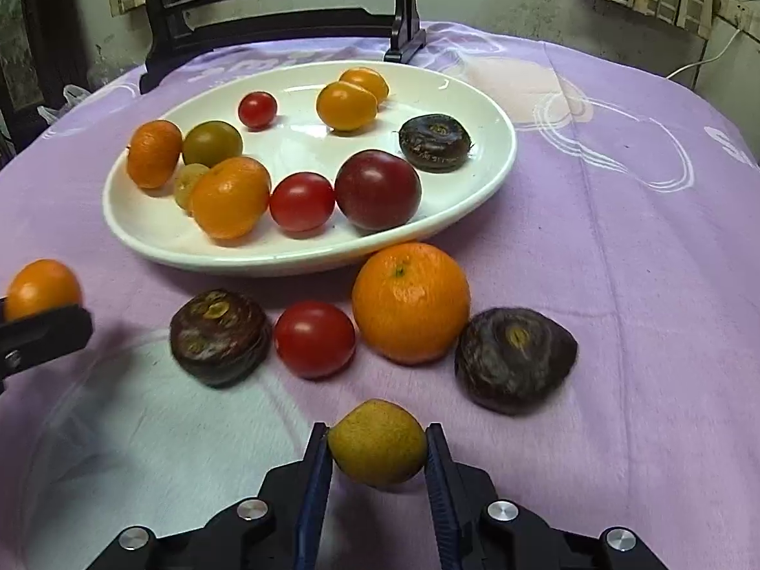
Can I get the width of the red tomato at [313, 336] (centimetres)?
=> roughly 3.0 centimetres
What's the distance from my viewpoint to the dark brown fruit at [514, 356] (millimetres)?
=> roughly 137 millimetres
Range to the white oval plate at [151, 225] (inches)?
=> roughly 7.8 inches
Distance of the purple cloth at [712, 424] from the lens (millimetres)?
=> roughly 130 millimetres
